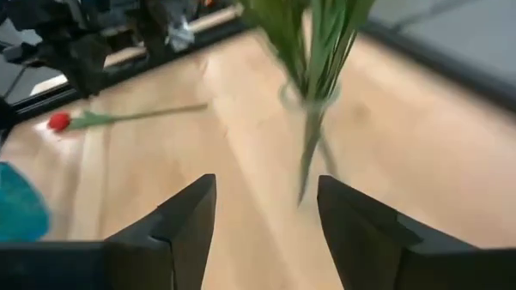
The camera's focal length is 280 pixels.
In the direction the gripper is pointing, how far off is the blue vase seen at (7, 214) (centimetres)? Round it. Don't use digits. Sixteen centimetres.
quick check: the blue vase seen at (7, 214) left or right of the tool tip Left.
